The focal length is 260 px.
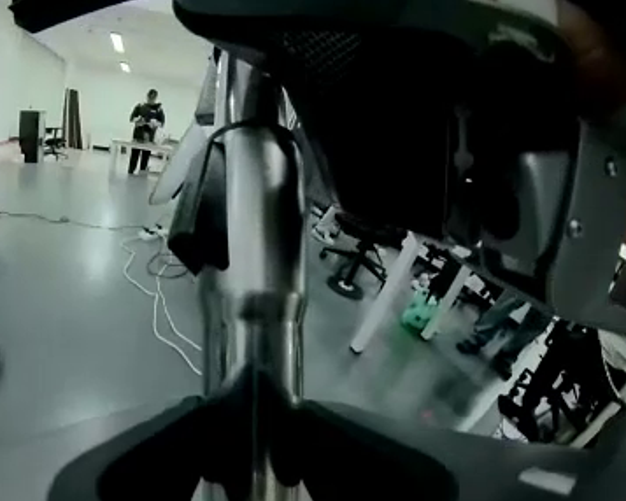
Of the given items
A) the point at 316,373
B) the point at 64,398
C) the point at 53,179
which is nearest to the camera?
the point at 64,398

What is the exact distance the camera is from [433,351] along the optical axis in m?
1.637

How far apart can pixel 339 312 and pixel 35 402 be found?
5.000 ft

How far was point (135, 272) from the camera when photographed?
45.25 inches

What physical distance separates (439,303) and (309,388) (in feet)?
3.987

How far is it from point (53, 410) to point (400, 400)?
4.193ft

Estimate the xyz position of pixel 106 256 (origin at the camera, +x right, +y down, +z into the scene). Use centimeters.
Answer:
(-112.5, 1.5, 116.6)

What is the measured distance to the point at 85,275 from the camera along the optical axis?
3.109 feet

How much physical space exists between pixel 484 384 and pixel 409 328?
0.609m

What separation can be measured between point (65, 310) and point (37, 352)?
0.795ft

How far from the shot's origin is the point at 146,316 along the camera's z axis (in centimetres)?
91.0

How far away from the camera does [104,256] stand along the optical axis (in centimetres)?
115.8

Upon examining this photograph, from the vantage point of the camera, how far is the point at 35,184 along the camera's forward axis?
67.61 inches

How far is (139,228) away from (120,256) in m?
0.512

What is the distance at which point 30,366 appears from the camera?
460 millimetres

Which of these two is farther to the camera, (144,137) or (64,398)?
(144,137)

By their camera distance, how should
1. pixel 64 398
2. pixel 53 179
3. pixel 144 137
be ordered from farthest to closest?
pixel 144 137, pixel 53 179, pixel 64 398

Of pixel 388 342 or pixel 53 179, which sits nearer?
pixel 388 342

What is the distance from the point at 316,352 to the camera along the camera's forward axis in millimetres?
1158

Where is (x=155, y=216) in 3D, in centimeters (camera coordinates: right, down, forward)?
(-133.1, -31.9, 198.9)

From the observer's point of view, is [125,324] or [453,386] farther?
[453,386]

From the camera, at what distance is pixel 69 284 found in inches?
33.34

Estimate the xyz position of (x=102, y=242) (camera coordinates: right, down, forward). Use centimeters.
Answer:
(-125.6, -7.2, 127.4)
